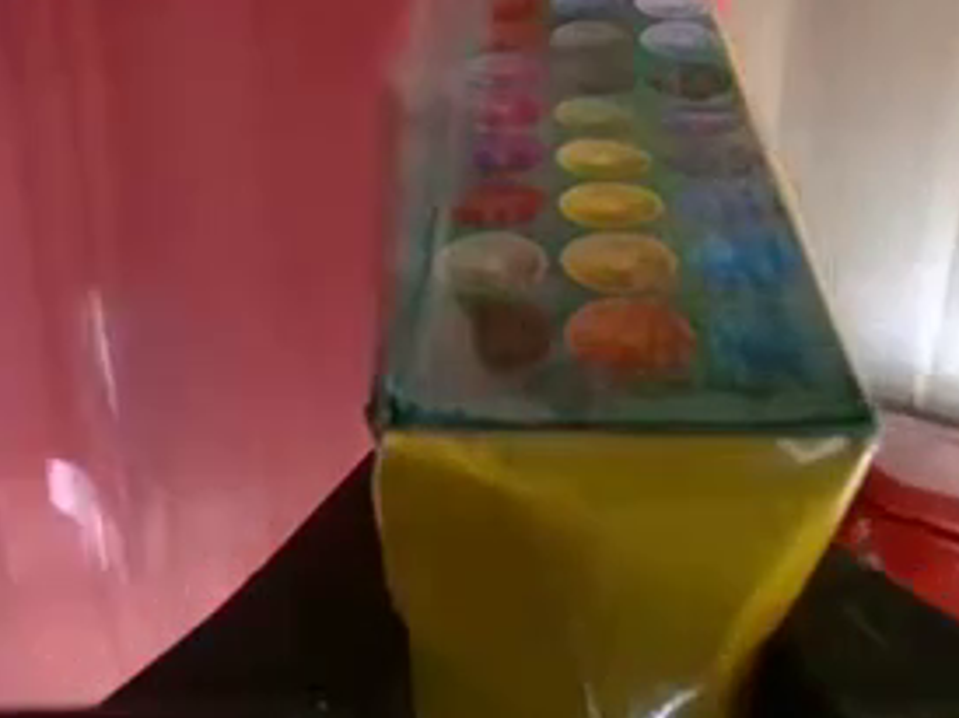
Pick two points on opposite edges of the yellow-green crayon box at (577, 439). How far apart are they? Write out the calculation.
Actual size ≈ 2.9 cm
Edges: (379, 439), (869, 439)
Apparent size = 869 - 379 = 490 px
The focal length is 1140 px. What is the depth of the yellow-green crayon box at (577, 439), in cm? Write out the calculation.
Distance = focal length · actual size / apparent size = 1140 · 2.9 / 490 = 6.7 cm
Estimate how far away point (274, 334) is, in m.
0.171
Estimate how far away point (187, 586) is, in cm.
19.2
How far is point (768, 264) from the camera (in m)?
0.079
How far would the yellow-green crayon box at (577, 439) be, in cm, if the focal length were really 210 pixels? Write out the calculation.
Distance = focal length · actual size / apparent size = 210 · 2.9 / 490 = 1.2 cm
